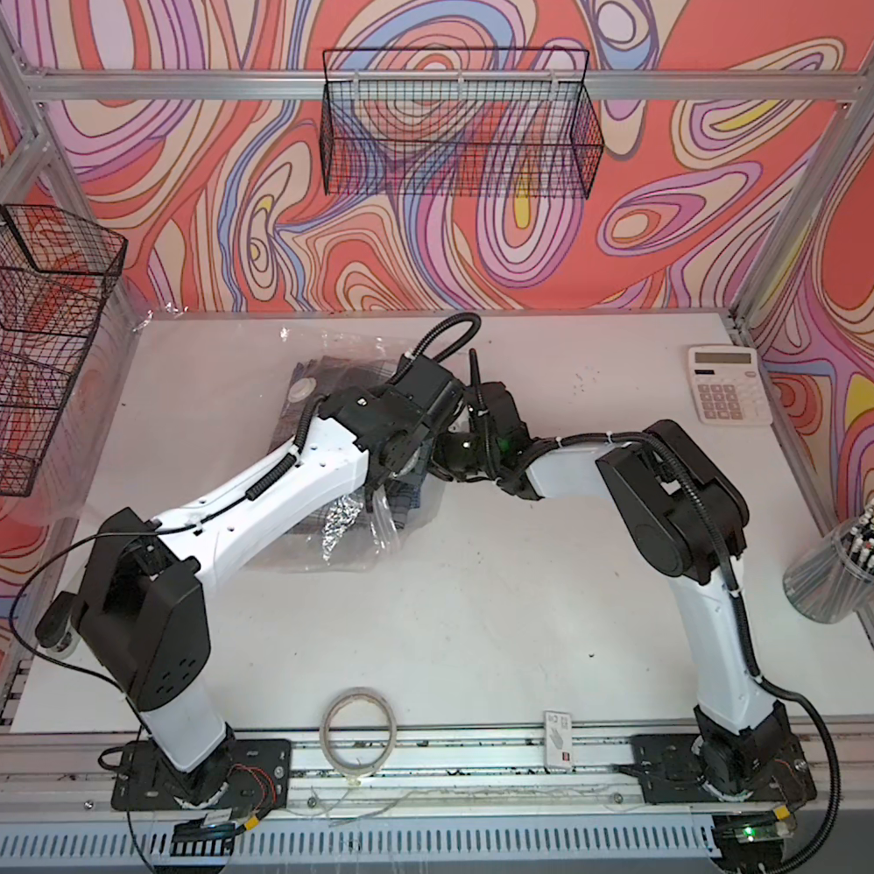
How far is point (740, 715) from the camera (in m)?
0.634
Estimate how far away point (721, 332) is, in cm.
121.2
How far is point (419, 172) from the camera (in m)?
1.050
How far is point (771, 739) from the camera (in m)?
0.653
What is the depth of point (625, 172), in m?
1.036
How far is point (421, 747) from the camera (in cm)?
78.1
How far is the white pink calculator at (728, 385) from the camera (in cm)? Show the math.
Edges: (693, 391), (763, 379)
True size ≈ 12.5 cm
Apparent size = √((763 - 693)² + (391 - 379)²) = 71 px
Focal length ≈ 640 px
Distance = focal length · true size / apparent size = 640 · 12.5 / 71 = 112.7 cm
